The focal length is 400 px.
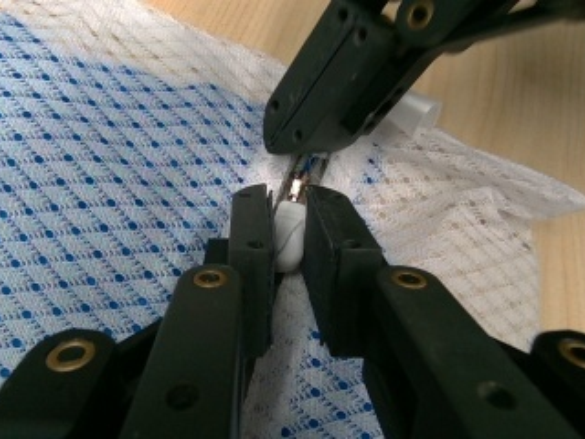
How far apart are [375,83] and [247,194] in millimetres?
39

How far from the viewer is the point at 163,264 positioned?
0.10 metres

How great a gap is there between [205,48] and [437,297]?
0.359 feet

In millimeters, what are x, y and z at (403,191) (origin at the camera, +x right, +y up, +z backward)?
(33, 9, -125)

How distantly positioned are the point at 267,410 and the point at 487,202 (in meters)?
0.09

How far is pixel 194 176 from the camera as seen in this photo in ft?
0.37

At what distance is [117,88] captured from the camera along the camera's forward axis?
0.384ft

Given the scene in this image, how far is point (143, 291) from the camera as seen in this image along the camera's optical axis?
98 mm

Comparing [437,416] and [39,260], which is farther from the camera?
[39,260]

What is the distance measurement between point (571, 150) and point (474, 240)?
0.07m

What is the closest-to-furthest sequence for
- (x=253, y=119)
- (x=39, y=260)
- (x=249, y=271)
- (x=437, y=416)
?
(x=437, y=416)
(x=249, y=271)
(x=39, y=260)
(x=253, y=119)

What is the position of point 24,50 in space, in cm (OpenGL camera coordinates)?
(-8.1, 5.2, -11.3)

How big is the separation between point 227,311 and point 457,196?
0.09 m

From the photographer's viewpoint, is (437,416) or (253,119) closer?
(437,416)

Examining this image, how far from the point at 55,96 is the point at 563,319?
0.17m

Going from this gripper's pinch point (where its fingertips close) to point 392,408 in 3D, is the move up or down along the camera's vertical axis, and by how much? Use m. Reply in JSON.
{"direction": "down", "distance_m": 0.023}

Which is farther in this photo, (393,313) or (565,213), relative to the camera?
(565,213)

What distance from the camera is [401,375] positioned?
62 millimetres

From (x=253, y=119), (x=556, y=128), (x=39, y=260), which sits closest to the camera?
(x=39, y=260)

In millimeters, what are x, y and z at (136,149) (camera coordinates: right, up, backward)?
(-45, 20, -111)

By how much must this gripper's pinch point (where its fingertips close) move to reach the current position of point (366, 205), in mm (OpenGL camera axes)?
(22, 12, -7)

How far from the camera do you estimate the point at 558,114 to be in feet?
0.54

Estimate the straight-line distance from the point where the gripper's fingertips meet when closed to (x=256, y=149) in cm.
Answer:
3.2

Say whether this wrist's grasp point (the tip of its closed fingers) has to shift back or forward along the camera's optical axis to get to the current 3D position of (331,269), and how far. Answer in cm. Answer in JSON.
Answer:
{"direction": "back", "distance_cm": 4.2}

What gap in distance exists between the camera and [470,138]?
148 millimetres

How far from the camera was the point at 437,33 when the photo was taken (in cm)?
7.9

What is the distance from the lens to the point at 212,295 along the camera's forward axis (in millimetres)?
63
